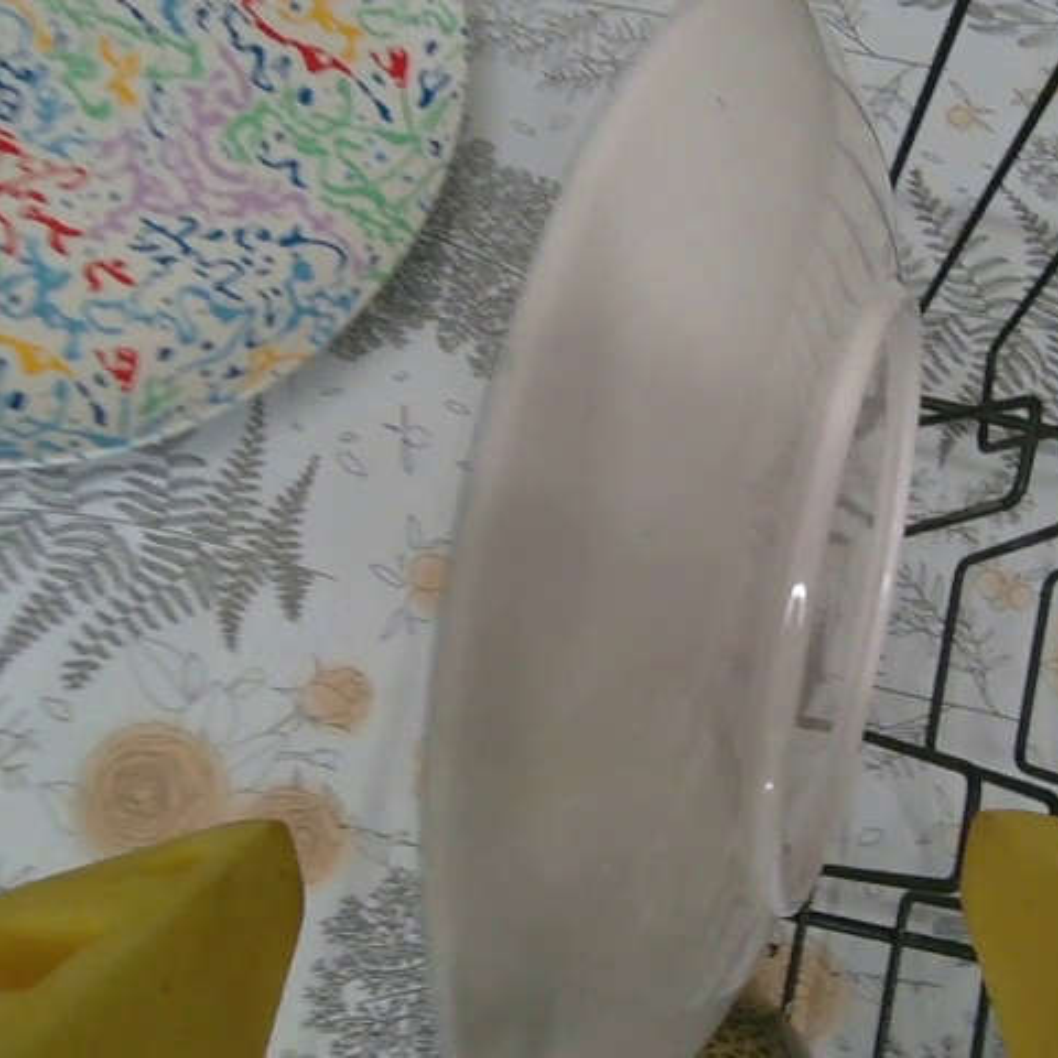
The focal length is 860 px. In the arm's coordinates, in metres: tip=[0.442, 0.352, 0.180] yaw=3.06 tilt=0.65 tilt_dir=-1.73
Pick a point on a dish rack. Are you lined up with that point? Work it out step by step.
Dish rack: pixel (1039, 430)
Spot straight below the gripper: (632, 856)
Offset right in the image ≈ 0.137 m
Offset up in the image ≈ 0.097 m
Image right, in the arm's axes = (cos(yaw), sin(yaw)) = (cos(3.06), sin(3.06)) = (-0.997, 0.082)
Image up, in the arm's axes = (-sin(yaw), cos(yaw)) = (-0.082, -0.997)
Move = offset right × image right + offset up × image up = 0.137 × (-0.997, 0.082) + 0.097 × (-0.082, -0.997) = (-0.145, -0.085) m
Target = tip + move = (0.442, 0.352) + (-0.145, -0.085) = (0.297, 0.267) m
Distance to move = √((-0.145)² + (-0.085)²) = 0.168 m
Lined up (within 0.02 m)? 0.168 ≥ 0.02, so no
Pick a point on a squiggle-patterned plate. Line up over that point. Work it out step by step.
Squiggle-patterned plate: pixel (166, 192)
Spot straight below the gripper: (632, 856)
Offset right in the image ≈ -0.126 m
Offset up in the image ≈ 0.167 m
Image right, in the arm's axes = (cos(yaw), sin(yaw)) = (cos(3.06), sin(3.06)) = (-0.997, 0.082)
Image up, in the arm's axes = (-sin(yaw), cos(yaw)) = (-0.082, -0.997)
Move = offset right × image right + offset up × image up = -0.126 × (-0.997, 0.082) + 0.167 × (-0.082, -0.997) = (0.112, -0.177) m
Target = tip + move = (0.442, 0.352) + (0.112, -0.177) = (0.554, 0.175) m
Distance to move = √(0.112² + (-0.177)²) = 0.209 m
Lined up before the move (within 0.02 m)? 0.209 ≥ 0.02, so no
